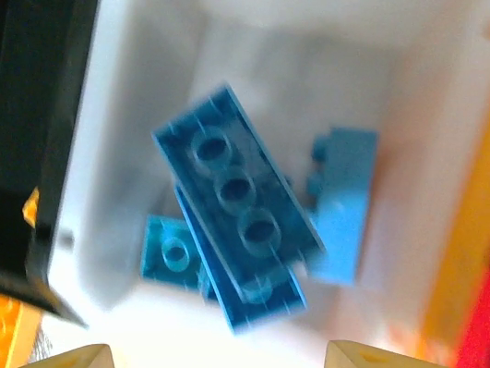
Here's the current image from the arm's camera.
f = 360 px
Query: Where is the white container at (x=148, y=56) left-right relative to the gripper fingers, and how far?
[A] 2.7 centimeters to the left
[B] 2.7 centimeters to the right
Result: [A]
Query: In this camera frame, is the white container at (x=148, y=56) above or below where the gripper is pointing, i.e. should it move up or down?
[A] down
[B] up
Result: [B]
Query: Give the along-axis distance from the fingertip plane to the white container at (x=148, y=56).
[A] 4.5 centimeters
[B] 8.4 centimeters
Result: [B]
